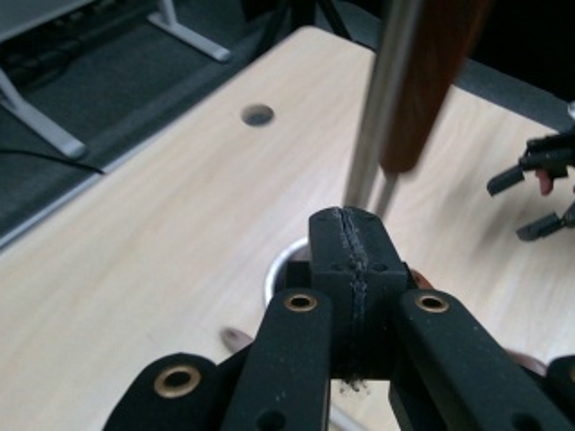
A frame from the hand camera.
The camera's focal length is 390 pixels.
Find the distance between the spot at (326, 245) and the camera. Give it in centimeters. about 9.0cm
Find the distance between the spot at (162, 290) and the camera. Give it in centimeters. about 43.2cm
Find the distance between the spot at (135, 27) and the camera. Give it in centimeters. about 187.7cm
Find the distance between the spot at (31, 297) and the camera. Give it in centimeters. about 42.8cm
